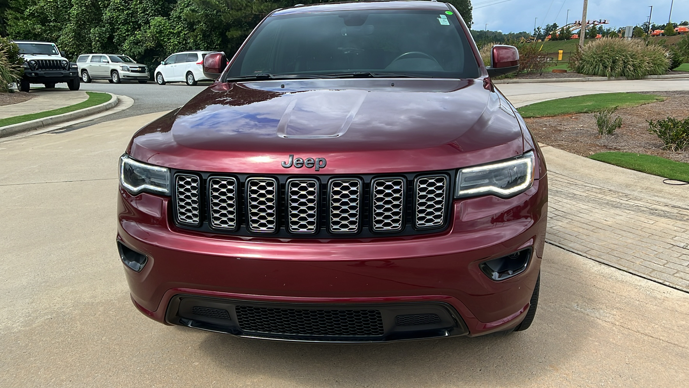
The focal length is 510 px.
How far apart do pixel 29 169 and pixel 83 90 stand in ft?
47.5

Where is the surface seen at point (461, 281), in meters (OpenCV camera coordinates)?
(0.43, 0.32, 1.89)

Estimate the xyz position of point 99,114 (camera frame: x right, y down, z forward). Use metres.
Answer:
(-5.83, -1.88, 12.14)

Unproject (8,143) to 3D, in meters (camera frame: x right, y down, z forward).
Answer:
(-5.56, -0.84, 8.44)

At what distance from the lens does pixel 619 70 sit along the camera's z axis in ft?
73.5

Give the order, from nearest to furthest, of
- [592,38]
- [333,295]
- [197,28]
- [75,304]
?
[333,295]
[75,304]
[197,28]
[592,38]

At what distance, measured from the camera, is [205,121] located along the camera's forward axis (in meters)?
2.33

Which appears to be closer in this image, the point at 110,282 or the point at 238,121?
the point at 238,121

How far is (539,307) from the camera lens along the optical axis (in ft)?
9.43

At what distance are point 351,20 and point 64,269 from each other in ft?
8.61

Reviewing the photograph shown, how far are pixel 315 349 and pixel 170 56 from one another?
2581 centimetres

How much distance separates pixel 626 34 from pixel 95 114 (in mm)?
27704

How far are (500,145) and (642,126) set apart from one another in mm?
8041

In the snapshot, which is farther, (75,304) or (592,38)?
(592,38)

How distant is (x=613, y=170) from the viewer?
5.91 m

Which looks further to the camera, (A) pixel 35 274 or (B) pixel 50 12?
(B) pixel 50 12

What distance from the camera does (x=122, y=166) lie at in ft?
7.61

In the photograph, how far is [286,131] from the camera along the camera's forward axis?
2077 mm

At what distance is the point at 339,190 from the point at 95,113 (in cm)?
1214

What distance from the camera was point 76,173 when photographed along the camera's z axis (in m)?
6.21

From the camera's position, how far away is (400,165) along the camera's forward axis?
6.17 ft

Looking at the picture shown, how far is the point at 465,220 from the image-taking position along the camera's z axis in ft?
6.28

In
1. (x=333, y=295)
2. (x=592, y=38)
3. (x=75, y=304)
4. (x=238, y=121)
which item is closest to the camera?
(x=333, y=295)
